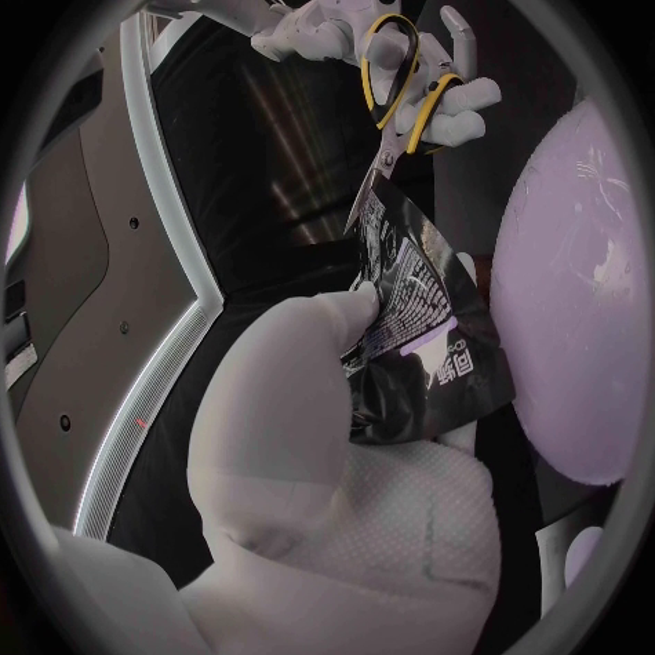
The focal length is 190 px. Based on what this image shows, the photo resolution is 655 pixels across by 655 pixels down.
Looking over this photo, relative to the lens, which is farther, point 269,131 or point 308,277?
point 308,277

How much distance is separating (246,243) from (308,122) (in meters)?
0.809

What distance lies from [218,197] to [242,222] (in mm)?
237

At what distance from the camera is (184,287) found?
116.9 centimetres

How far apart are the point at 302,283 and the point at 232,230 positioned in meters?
0.633

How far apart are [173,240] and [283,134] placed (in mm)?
965

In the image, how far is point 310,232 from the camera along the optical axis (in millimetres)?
1226

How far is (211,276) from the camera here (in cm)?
139.7

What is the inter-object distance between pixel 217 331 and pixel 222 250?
52.4 centimetres

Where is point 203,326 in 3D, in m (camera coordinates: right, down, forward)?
(-1.020, -0.011, 1.341)

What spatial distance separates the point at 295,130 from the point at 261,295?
3.267ft

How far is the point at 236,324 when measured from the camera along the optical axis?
1.326 m

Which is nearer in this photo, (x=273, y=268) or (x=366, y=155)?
(x=366, y=155)

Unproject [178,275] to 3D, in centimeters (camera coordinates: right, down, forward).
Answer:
(-110.8, -31.3, 111.5)

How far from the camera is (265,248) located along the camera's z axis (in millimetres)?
1308

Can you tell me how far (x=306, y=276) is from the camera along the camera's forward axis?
140.3 centimetres

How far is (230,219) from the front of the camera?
1187 mm

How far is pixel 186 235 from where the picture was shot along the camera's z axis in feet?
3.698

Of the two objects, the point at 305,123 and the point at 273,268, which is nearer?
the point at 305,123

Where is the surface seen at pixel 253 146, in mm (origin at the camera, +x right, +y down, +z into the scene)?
(-479, -928, 935)

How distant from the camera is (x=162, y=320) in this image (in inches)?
39.24
